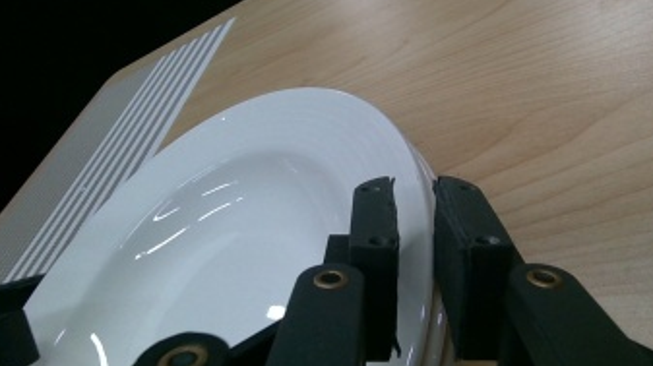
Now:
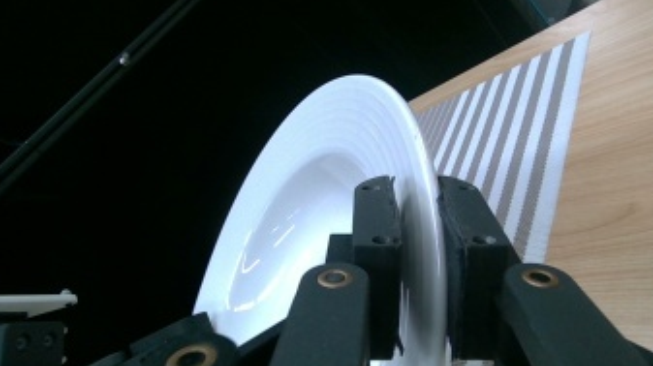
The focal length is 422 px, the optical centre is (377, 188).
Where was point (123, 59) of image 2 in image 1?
out of view
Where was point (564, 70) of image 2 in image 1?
[213, 44]
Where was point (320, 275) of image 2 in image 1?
on the gripper
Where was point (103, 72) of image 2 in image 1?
out of view
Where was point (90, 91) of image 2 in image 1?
out of view
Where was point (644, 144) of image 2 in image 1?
[219, 89]
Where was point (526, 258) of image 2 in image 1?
[143, 163]
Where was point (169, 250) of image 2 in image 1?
out of view
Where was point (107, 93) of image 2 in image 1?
out of view
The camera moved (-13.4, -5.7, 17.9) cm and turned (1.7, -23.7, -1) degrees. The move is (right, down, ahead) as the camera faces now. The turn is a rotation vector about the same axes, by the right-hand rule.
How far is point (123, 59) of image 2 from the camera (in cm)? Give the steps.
Match in image 1: out of view, so can't triangulate
Depth by eye ≈ 100.0 cm
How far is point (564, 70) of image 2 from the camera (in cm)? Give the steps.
Match in image 1: (213, 44)
Lens distortion: small
With the camera's turn undone = (213, 44) rotated by (-1.7, 23.7, 1) degrees = (398, 66)
Disparity in x = 398 − 564 = -166 px
Pixels from centre = 398 − 377 = 21 px
Depth = (focal length × move right − pixels from centre × move ahead) / disparity = (422 × (-13.4) − 21 × 17.9) / (-166) = (-5654.8 − 375.9) / (-166) = -6030.7 / (-166) = 36.3 cm
